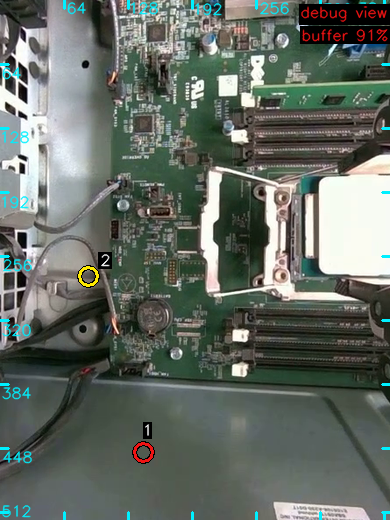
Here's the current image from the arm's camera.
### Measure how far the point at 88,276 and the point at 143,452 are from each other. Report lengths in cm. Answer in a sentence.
The segment joining the point at 88,276 and the point at 143,452 has a length of 13.3 cm.

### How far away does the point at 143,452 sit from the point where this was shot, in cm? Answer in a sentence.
The point at 143,452 sits 14.7 cm from the camera.

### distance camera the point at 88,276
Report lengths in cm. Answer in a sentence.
Seen from the camera, the point at 88,276 lies at a depth of 24.6 cm.

